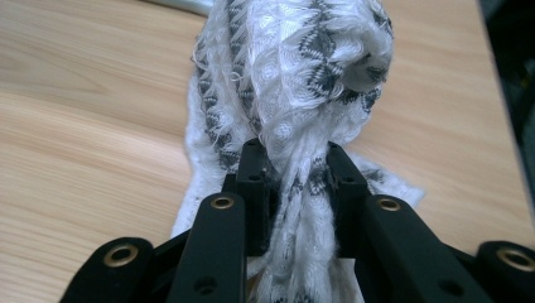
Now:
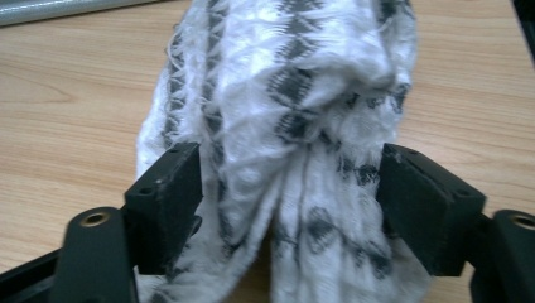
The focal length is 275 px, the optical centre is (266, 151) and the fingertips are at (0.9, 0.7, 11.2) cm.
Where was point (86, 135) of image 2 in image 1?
[112, 125]
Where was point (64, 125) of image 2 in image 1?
[95, 114]
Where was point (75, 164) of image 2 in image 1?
[102, 151]
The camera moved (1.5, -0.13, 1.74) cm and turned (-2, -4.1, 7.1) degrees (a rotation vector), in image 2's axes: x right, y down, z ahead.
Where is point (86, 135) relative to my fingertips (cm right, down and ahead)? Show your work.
Match in image 1: (112, 125)
Lens distortion: small
Corrected for the turn = (112, 125) rotated by (2, 4.1, -7.1) degrees = (134, 134)
Parallax in x = 134 - 86 = 48 px
Pixels from centre = 134 - 266 = -132 px
Depth = (focal length × move right - pixels from centre × move ahead) / parallax = (275 × 1.5 - (-132) × 1.74) / 48 = (412.5 - (-229.68)) / 48 = 642.18 / 48 = 13.4 cm
Right of the camera = (x - centre x) × depth / focal length = (86 - 266) × 13.4 / 275 = -8.8 cm
Down from the camera = (y - centre y) × depth / focal length = (135 - 151) × 13.4 / 275 = -0.8 cm
From the fingertips = (right, down, depth) - fingertips = (-8.8, -0.8, 13.4) - (0.9, 0.7, 11.2) = (-9.7, -1.5, 2.2) cm
Would the fingertips close on that exact spot? no
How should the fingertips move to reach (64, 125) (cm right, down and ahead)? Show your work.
Match in image 1: (95, 114)
Lens distortion: small
Corrected for the turn = (95, 114) rotated by (2, 4.1, -7.1) degrees = (117, 125)
Parallax in x = 117 - 64 = 53 px
Pixels from centre = 117 - 266 = -149 px
Depth = (focal length × move right - pixels from centre × move ahead) / parallax = (275 × 1.5 - (-149) × 1.74) / 53 = (412.5 - (-259.26)) / 53 = 671.76 / 53 = 12.7 cm
Right of the camera = (x - centre x) × depth / focal length = (64 - 266) × 12.7 / 275 = -9.3 cm
Down from the camera = (y - centre y) × depth / focal length = (125 - 151) × 12.7 / 275 = -1.2 cm
From the fingertips = (right, down, depth) - fingertips = (-9.3, -1.2, 12.7) - (0.9, 0.7, 11.2) = (-10.2, -1.9, 1.5) cm
Would the fingertips close on that exact spot? no
